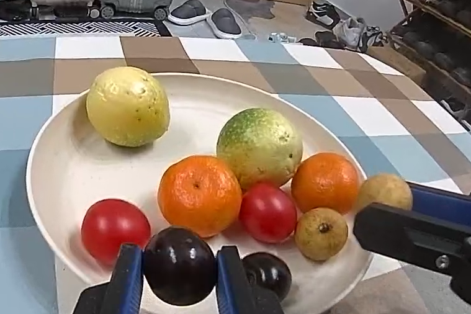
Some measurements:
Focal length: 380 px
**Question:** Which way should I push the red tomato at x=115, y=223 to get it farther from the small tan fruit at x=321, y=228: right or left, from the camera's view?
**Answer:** left

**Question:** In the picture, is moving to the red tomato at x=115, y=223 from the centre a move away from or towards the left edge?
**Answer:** towards

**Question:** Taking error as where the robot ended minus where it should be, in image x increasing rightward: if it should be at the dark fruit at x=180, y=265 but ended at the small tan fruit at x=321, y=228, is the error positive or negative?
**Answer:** positive

